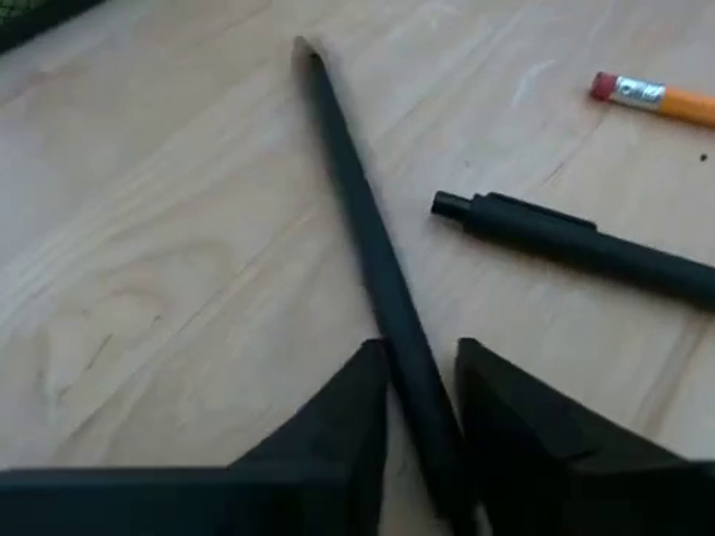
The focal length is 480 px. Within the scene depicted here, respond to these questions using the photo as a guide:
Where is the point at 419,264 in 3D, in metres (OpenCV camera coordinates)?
(0.014, -0.001, 0.105)

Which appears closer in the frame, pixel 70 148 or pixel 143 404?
pixel 143 404

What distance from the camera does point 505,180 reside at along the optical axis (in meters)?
0.111

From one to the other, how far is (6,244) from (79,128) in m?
0.033

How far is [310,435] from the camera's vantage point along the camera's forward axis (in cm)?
6.5

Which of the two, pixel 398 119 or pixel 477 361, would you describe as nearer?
pixel 477 361

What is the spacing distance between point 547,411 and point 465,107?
3.10 inches

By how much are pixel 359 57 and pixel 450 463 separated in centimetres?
10.1

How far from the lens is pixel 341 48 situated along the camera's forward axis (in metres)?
0.128

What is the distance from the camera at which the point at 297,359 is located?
0.319ft

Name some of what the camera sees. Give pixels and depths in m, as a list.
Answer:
- thin black pen (367, 244): 0.105 m

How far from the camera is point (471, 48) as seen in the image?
127 millimetres

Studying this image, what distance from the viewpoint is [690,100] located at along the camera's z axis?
0.114 m

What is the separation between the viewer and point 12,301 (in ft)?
0.345

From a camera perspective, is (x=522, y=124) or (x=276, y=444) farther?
(x=522, y=124)

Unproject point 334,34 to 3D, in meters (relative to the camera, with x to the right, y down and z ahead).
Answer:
(-0.006, -0.063, 0.130)

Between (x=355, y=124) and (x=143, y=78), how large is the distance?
0.058 metres

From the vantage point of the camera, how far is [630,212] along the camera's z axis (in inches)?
4.23
